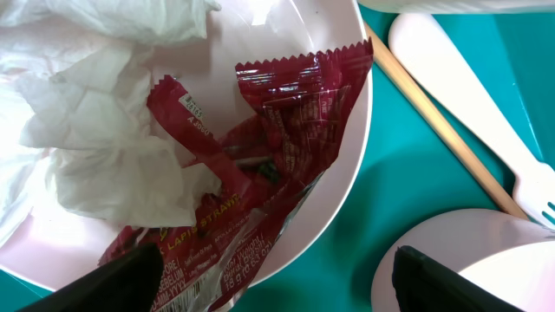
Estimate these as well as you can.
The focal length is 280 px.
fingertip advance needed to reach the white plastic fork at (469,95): 55 mm
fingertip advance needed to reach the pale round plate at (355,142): 36 mm
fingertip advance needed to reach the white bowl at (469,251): 18 mm
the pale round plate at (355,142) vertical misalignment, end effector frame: 26 mm up
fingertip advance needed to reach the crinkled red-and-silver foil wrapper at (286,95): 21 mm
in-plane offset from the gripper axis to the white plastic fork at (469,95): 87 mm to the right / 41 mm up
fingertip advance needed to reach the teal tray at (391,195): 55 mm
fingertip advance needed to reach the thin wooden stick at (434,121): 56 mm
